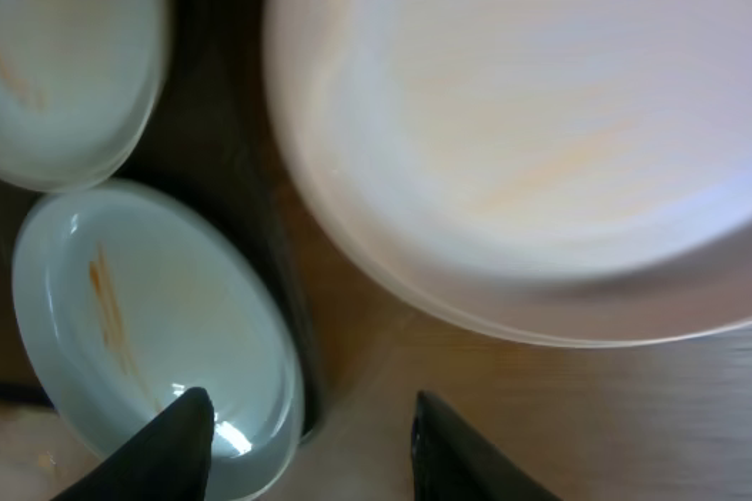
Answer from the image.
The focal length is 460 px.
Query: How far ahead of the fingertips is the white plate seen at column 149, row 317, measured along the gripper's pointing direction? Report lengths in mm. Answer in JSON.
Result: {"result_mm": 160}
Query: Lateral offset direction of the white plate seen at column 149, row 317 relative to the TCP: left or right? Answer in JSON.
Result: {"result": "left"}
